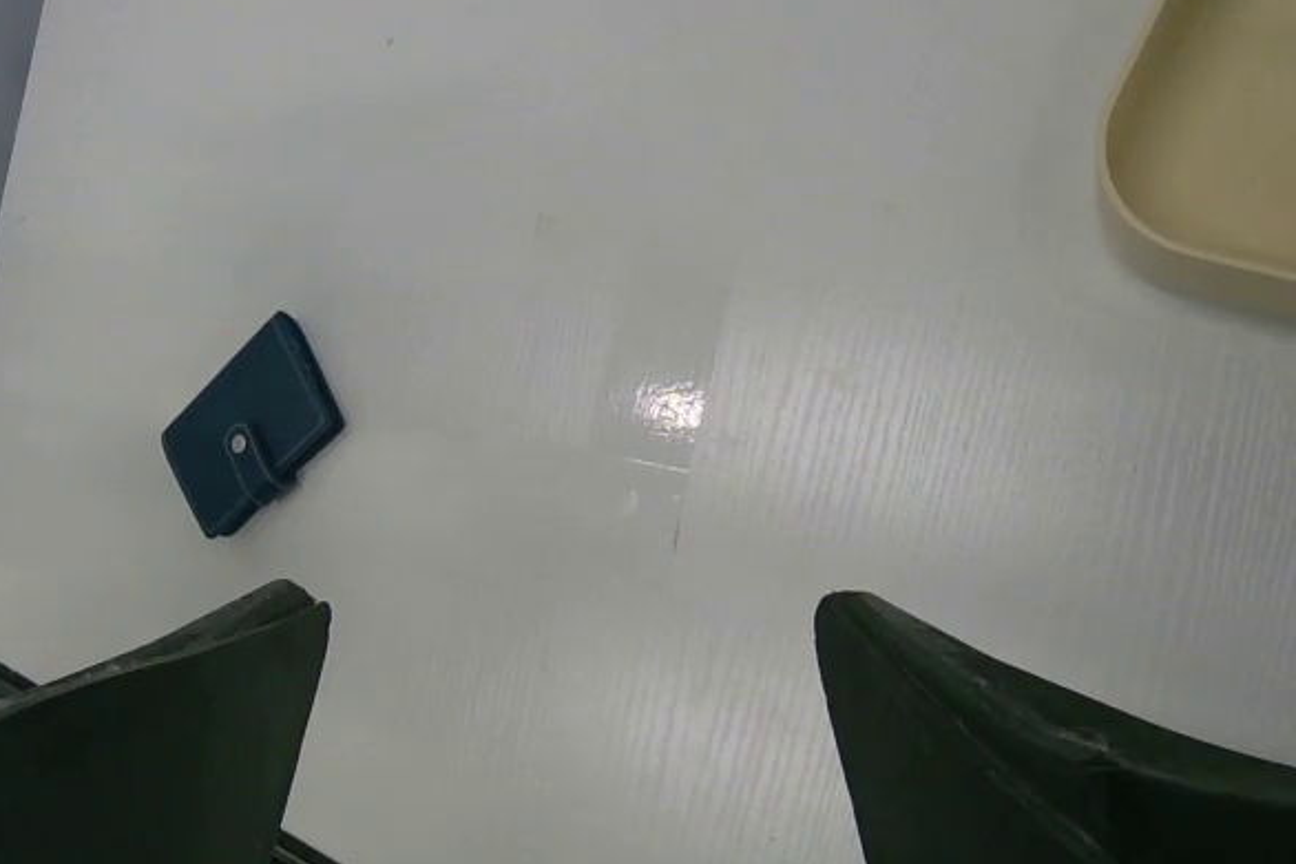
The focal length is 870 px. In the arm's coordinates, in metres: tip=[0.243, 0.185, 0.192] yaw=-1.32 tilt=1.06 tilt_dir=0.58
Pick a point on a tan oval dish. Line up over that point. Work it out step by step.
Tan oval dish: at (1199, 124)
Where the gripper would land: (839, 596)
Error right in the picture: about 0.116 m
Error up in the picture: about 0.148 m
Picture right, in the arm's axes = (cos(yaw), sin(yaw)) = (cos(-1.32), sin(-1.32)) = (0.248, -0.969)
Picture up, in the arm's axes = (-sin(yaw), cos(yaw)) = (0.969, 0.248)
Move = error right * picture right + error up * picture up = 0.116 * (0.248, -0.969) + 0.148 * (0.969, 0.248) = (0.172, -0.076) m
Goal = tip + move = (0.243, 0.185) + (0.172, -0.076) = (0.415, 0.109) m
Distance to move = sqrt(0.172^2 + (-0.076)^2) = 0.188 m
Already lined up (within 0.02 m)? 0.188 >= 0.02, so no
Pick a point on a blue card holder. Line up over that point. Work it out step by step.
Blue card holder: at (266, 416)
Where the gripper would land: (839, 596)
Error right in the picture: about -0.274 m
Error up in the picture: about 0.088 m
Picture right, in the arm's axes = (cos(yaw), sin(yaw)) = (cos(-1.32), sin(-1.32)) = (0.248, -0.969)
Picture up, in the arm's axes = (-sin(yaw), cos(yaw)) = (0.969, 0.248)
Move = error right * picture right + error up * picture up = -0.274 * (0.248, -0.969) + 0.088 * (0.969, 0.248) = (0.017, 0.287) m
Goal = tip + move = (0.243, 0.185) + (0.017, 0.287) = (0.260, 0.472) m
Distance to move = sqrt(0.017^2 + 0.287^2) = 0.288 m
Already lined up (within 0.02 m)? 0.288 >= 0.02, so no
